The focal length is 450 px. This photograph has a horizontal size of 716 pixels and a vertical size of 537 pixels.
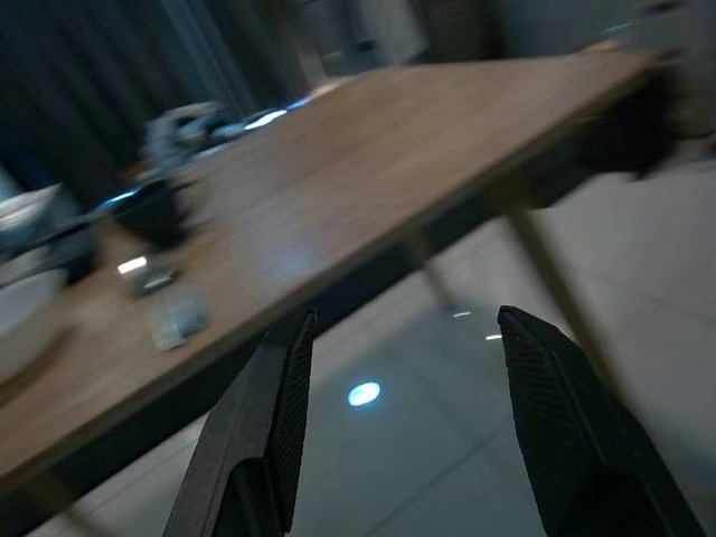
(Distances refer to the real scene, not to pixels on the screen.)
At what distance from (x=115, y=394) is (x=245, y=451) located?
337 mm

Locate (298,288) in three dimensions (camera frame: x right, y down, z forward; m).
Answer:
(-0.045, 0.022, 0.370)

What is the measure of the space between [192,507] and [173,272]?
1.571 ft

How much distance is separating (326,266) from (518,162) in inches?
7.92

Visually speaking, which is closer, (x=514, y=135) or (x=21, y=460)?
(x=21, y=460)

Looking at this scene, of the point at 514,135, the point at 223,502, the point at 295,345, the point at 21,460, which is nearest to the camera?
the point at 223,502

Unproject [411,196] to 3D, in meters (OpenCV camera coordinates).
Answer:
(0.053, -0.059, 0.420)

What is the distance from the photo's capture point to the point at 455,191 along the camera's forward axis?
397 mm

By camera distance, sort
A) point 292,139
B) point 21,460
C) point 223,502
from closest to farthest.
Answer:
point 223,502 < point 21,460 < point 292,139

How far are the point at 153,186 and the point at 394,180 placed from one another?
335 mm

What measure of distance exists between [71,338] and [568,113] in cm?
53.7

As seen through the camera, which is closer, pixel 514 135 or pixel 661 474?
pixel 661 474

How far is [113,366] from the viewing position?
0.388 meters

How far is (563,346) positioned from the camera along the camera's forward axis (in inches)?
3.44

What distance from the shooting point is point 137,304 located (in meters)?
0.473

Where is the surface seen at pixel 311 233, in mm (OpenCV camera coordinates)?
(-41, -27, 443)

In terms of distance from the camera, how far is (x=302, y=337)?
0.093 m

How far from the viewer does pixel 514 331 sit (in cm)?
10.0

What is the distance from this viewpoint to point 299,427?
8.7 cm

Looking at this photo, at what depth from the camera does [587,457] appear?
0.224 feet

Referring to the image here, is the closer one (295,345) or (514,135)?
(295,345)

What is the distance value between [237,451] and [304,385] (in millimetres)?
29

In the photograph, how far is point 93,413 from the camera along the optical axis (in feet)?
1.124
